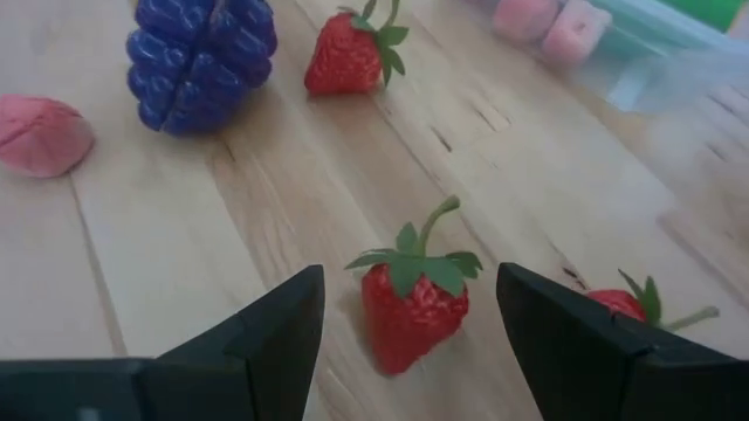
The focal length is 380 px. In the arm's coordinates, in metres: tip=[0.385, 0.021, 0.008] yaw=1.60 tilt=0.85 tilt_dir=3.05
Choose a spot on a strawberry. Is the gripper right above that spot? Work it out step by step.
Strawberry: at (411, 297)
Where the gripper would land: (411, 277)
Offset right in the image ≈ -0.001 m
Offset up in the image ≈ -0.006 m
Image right, in the arm's axes = (cos(yaw), sin(yaw)) = (cos(1.60), sin(1.60)) = (-0.029, 1.000)
Image up, in the arm's axes = (-sin(yaw), cos(yaw)) = (-1.000, -0.029)
Move = offset right × image right + offset up × image up = -0.001 × (-0.029, 1.000) + (-0.006) × (-1.000, -0.029) = (0.006, -0.001) m
Goal = tip + move = (0.385, 0.021) + (0.006, -0.001) = (0.391, 0.020) m
Distance to move = √(0.006² + (-0.001)²) = 0.006 m
Lined up (within 0.02 m)? 0.006 < 0.02, so yes
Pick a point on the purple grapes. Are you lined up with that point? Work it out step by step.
Purple grapes: at (201, 59)
Where the gripper would land: (411, 277)
Offset right in the image ≈ -0.072 m
Offset up in the image ≈ 0.072 m
Image right, in the arm's axes = (cos(yaw), sin(yaw)) = (cos(1.60), sin(1.60)) = (-0.029, 1.000)
Image up, in the arm's axes = (-sin(yaw), cos(yaw)) = (-1.000, -0.029)
Move = offset right × image right + offset up × image up = -0.072 × (-0.029, 1.000) + 0.072 × (-1.000, -0.029) = (-0.070, -0.074) m
Goal = tip + move = (0.385, 0.021) + (-0.070, -0.074) = (0.315, -0.053) m
Distance to move = √((-0.070)² + (-0.074)²) = 0.102 m
Lined up (within 0.02 m)? 0.102 ≥ 0.02, so no
